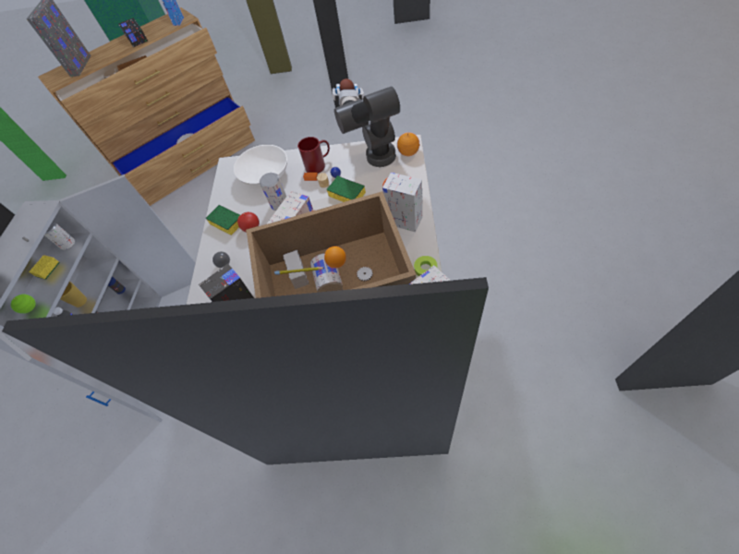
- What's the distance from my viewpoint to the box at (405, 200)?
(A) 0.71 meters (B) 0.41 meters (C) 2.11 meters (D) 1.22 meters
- D
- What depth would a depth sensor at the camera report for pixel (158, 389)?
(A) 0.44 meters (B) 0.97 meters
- B
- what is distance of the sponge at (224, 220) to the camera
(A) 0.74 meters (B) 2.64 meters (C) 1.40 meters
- C
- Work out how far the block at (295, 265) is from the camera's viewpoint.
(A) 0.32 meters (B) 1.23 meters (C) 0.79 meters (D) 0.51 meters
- B
